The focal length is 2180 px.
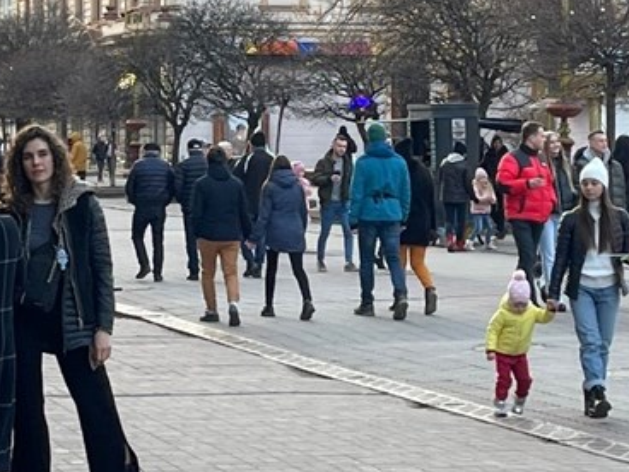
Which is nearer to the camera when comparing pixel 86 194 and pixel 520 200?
pixel 86 194

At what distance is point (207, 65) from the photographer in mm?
51906

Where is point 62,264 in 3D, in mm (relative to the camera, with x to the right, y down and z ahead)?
(-1045, 117, 9027)

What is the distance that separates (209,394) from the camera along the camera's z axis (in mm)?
14511

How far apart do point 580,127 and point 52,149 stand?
1311 inches

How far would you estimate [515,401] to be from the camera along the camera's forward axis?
13581 millimetres

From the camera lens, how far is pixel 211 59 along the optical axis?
51753 millimetres

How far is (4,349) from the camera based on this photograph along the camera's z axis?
28.2 feet

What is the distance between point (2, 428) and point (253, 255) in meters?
17.2

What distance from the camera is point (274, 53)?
51878mm

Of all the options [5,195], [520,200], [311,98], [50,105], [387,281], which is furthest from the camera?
[50,105]

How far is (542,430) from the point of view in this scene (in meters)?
12.9

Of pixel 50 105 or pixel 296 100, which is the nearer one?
pixel 296 100

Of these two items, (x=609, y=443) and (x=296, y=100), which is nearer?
(x=609, y=443)

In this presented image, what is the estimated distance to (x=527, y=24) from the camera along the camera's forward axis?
3407 cm

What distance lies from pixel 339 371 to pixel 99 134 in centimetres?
5200

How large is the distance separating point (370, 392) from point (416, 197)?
6.53m

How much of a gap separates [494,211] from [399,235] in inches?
389

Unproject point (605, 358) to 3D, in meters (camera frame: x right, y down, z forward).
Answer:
(1.78, 0.75, 13.36)

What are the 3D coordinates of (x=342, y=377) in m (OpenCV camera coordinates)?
(0.20, 1.01, 15.65)

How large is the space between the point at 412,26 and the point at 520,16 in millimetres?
2424

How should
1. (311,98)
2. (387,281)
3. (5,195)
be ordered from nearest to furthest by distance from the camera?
(5,195)
(387,281)
(311,98)

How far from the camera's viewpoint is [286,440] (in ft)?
40.3
